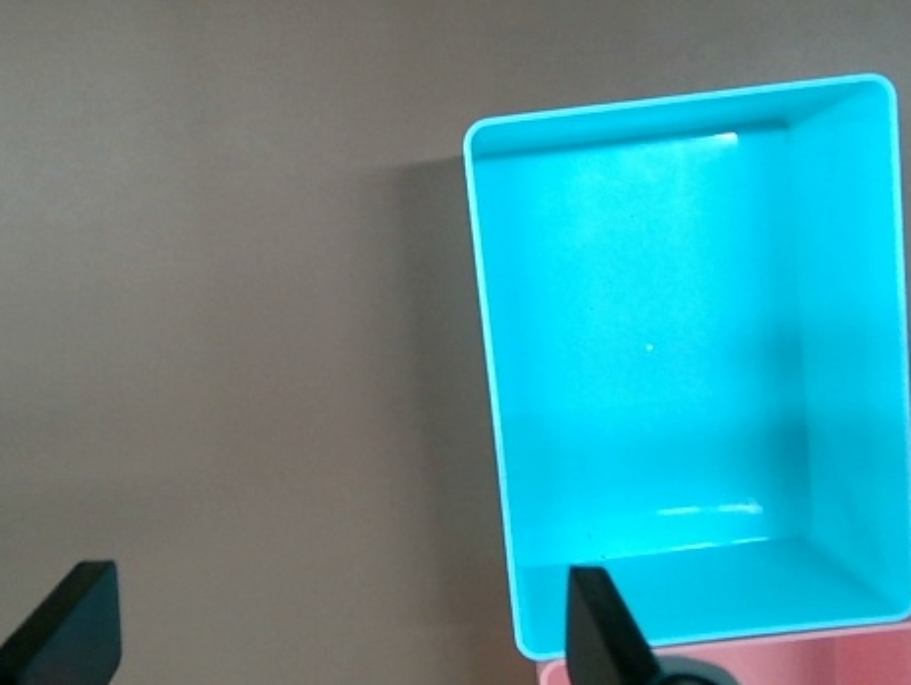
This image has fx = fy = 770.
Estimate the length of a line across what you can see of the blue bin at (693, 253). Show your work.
Physical span ≈ 25.0 cm
Edges: (491, 389), (905, 345)
Span in pixels = √((905 − 491)² + (389 − 345)²) = 416 px
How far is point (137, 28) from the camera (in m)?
0.516
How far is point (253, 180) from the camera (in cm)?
52.5
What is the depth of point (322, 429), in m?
0.541
